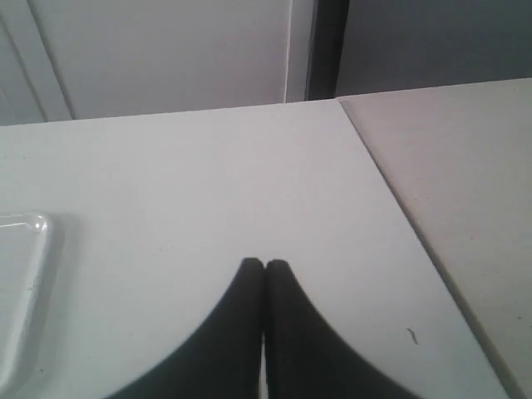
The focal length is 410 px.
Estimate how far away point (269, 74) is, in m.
1.035
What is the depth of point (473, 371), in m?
0.327
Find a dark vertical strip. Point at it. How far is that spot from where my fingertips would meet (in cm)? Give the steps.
Where the fingertips would meet: pixel (263, 290), depth ≈ 12.0 cm
Dark vertical strip: pixel (329, 21), depth ≈ 91.5 cm
Forward = object depth - fingertip depth = 91.5 - 12.0 = 79.5 cm
Right of the fingertips ≈ 14.4 cm
Down from the fingertips ≈ -38.8 cm
Distance = sqrt(forward^2 + right^2 + down^2) = sqrt(79.5^2 + 14.4^2 + (-38.8)^2) = 89.6 cm
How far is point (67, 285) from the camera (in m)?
0.375
